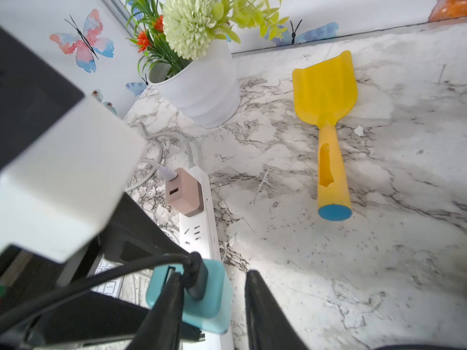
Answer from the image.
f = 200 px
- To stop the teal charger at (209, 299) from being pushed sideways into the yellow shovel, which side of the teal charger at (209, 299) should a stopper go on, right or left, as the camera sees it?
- right
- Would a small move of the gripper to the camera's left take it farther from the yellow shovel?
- yes
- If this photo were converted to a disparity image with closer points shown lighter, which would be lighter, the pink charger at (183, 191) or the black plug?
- the black plug
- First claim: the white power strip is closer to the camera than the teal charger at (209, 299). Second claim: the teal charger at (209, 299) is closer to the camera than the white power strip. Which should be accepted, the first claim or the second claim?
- the second claim
